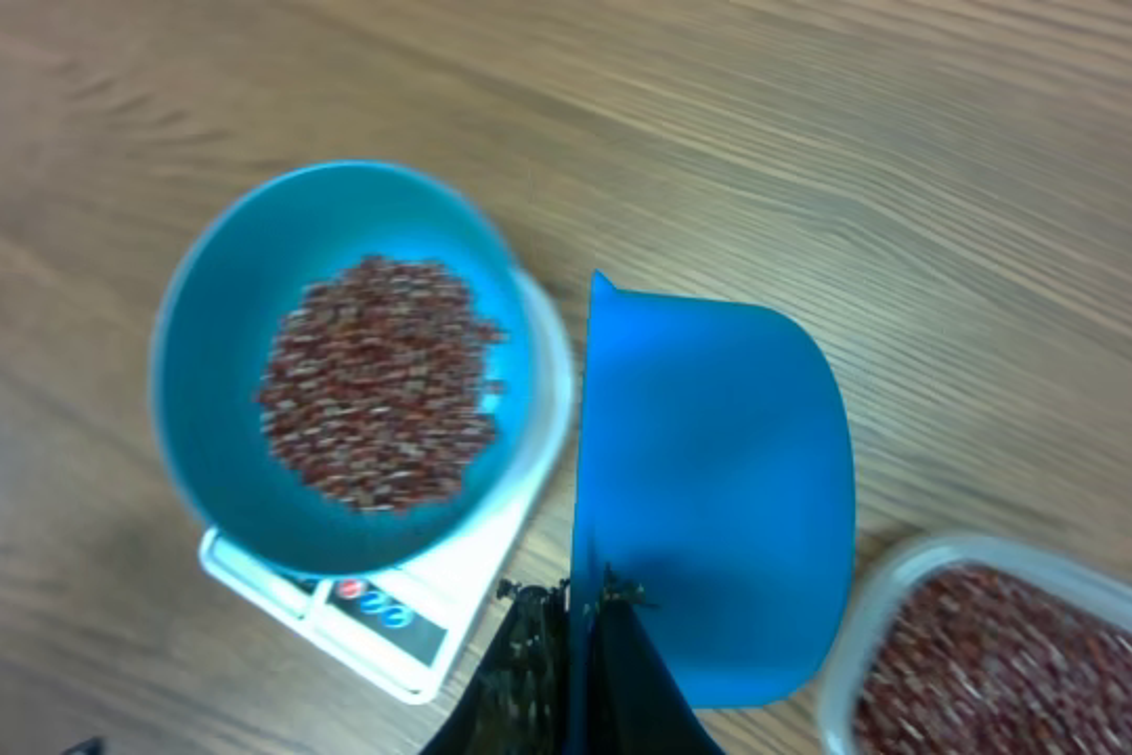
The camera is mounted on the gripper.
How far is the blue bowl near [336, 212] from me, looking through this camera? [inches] 12.0 inches
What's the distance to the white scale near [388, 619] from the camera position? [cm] 34.3 centimetres
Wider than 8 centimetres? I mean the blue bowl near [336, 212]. yep
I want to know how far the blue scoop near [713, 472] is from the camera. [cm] 10.0 centimetres
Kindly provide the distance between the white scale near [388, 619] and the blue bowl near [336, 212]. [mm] 201 millimetres
